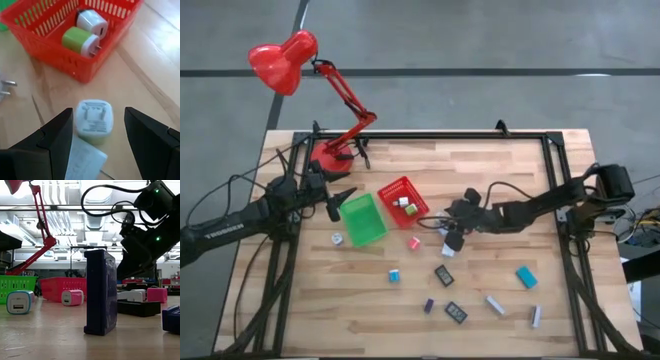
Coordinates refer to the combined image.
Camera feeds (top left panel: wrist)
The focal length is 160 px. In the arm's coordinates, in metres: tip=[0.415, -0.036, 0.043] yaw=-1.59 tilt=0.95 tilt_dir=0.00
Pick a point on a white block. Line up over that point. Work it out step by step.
White block: pixel (85, 157)
Where the gripper would land: (102, 130)
Offset right in the picture ≈ -0.013 m
Offset up in the picture ≈ -0.019 m
Picture right, in the arm's axes = (cos(yaw), sin(yaw)) = (cos(-1.59), sin(-1.59)) = (-0.019, -1.000)
Picture up, in the arm's axes = (-sin(yaw), cos(yaw)) = (1.000, -0.019)
Move = offset right × picture right + offset up × picture up = -0.013 × (-0.019, -1.000) + (-0.019) × (1.000, -0.019) = (-0.019, 0.013) m
Target = tip + move = (0.415, -0.036) + (-0.019, 0.013) = (0.396, -0.023) m
Distance to move = √((-0.019)² + 0.013²) = 0.023 m
Already lined up (within 0.02 m)? 0.023 ≥ 0.02, so no
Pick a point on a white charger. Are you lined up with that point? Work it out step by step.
White charger: pixel (91, 21)
Where the gripper would land: (102, 130)
Offset right in the picture ≈ -0.007 m
Offset up in the picture ≈ 0.132 m
Picture right, in the arm's axes = (cos(yaw), sin(yaw)) = (cos(-1.59), sin(-1.59)) = (-0.019, -1.000)
Picture up, in the arm's axes = (-sin(yaw), cos(yaw)) = (1.000, -0.019)
Move = offset right × picture right + offset up × picture up = -0.007 × (-0.019, -1.000) + 0.132 × (1.000, -0.019) = (0.132, 0.004) m
Target = tip + move = (0.415, -0.036) + (0.132, 0.004) = (0.547, -0.032) m
Distance to move = √(0.132² + 0.004²) = 0.132 m
Lined up (within 0.02 m)? 0.132 ≥ 0.02, so no
